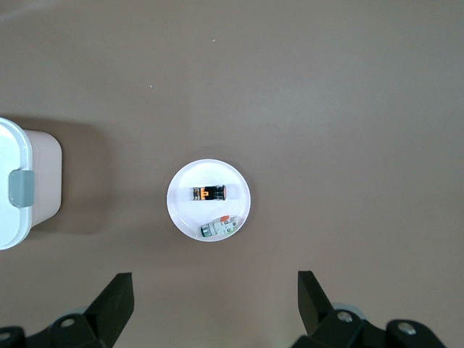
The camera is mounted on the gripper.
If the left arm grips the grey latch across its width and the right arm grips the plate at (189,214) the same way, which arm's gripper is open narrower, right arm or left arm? Left arm
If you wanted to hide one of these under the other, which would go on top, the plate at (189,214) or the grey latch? The plate
